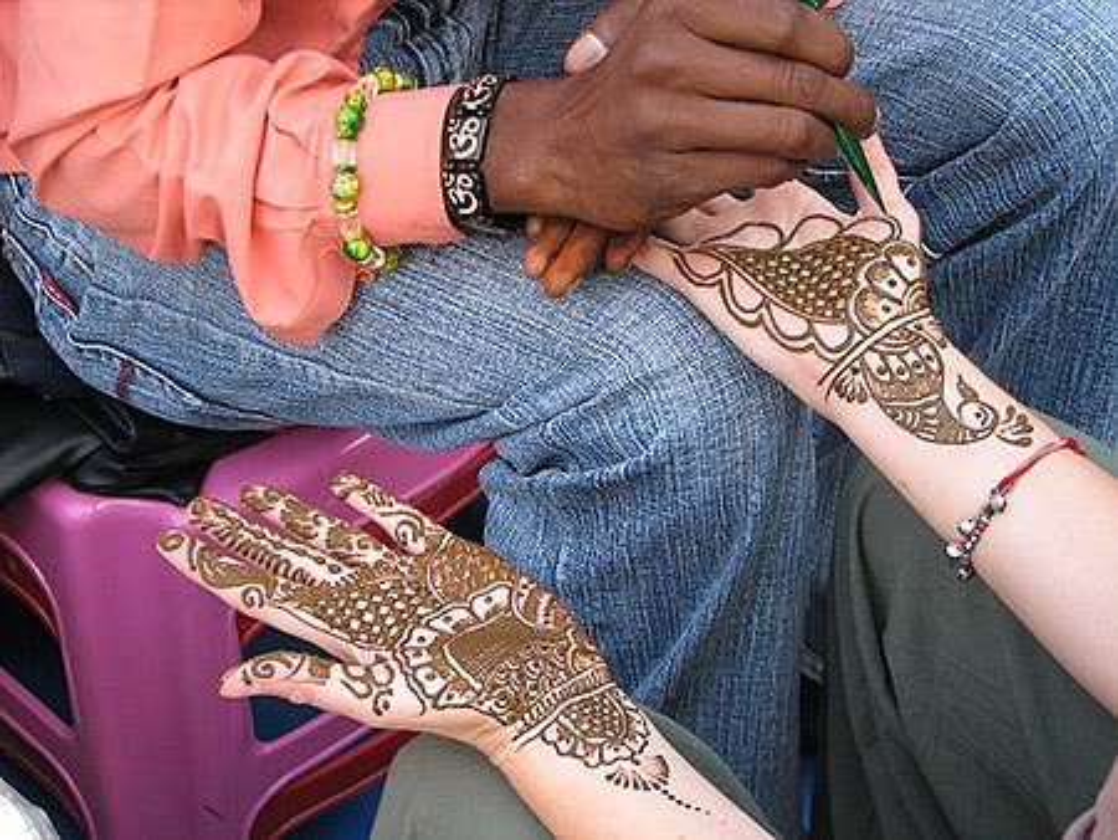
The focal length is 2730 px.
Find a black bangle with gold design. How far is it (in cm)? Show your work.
Position in the image: (473, 157)
Endpoints: (470, 83), (473, 232)
Size in the image = sqrt((473 - 470)^2 + (232 - 83)^2) = 149 px
True size ≈ 5.5 cm
Distance from the camera = focal length * true size / size in the image = 2730 * 5.5 / 149 = 100.8 cm
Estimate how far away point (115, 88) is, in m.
0.977
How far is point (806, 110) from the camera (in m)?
0.969
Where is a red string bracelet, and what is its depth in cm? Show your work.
Position in the image: (997, 505)
Endpoints: (952, 567), (1062, 438)
Size in the image = sqrt((1062 - 952)^2 + (567 - 438)^2) = 170 px
True size ≈ 5.9 cm
Distance from the camera = focal length * true size / size in the image = 2730 * 5.9 / 170 = 94.7 cm
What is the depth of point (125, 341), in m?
1.109
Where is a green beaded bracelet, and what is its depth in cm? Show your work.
Position in the image: (349, 170)
Endpoints: (363, 272), (366, 73)
Size in the image = sqrt((366 - 363)^2 + (272 - 73)^2) = 199 px
True size ≈ 7.3 cm
Distance from the camera = focal length * true size / size in the image = 2730 * 7.3 / 199 = 100.1 cm
